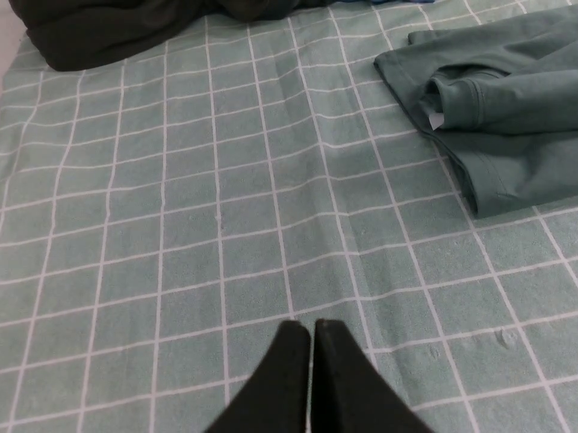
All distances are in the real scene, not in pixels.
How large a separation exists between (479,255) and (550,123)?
0.118 metres

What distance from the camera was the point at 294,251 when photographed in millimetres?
417

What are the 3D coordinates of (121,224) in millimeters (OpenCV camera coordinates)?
(-142, 7, 465)

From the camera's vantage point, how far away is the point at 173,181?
19.24 inches

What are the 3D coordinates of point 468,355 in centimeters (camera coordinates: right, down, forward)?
(11.4, 8.8, 34.1)

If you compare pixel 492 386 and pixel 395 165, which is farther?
pixel 395 165

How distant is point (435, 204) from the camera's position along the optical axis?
42.4 centimetres

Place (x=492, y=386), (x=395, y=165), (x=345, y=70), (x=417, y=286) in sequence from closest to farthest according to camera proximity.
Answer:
1. (x=492, y=386)
2. (x=417, y=286)
3. (x=395, y=165)
4. (x=345, y=70)

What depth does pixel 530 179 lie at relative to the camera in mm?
397

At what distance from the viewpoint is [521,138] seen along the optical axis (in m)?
0.430

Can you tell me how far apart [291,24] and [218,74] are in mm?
109

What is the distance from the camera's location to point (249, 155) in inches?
19.60

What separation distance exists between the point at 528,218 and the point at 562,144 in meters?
0.063

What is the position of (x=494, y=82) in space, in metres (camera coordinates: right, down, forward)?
(0.153, -0.100, 0.405)

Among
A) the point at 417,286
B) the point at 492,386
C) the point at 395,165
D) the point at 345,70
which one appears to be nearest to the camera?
the point at 492,386

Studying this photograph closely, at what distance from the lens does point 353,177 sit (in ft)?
1.504

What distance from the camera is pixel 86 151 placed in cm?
53.8

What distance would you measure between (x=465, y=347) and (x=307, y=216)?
0.517ft

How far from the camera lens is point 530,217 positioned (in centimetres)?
40.2

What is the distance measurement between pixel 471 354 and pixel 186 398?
184mm

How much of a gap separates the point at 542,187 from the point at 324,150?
0.587 feet

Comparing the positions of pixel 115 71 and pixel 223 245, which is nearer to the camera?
pixel 223 245

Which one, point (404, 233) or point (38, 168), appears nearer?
point (404, 233)
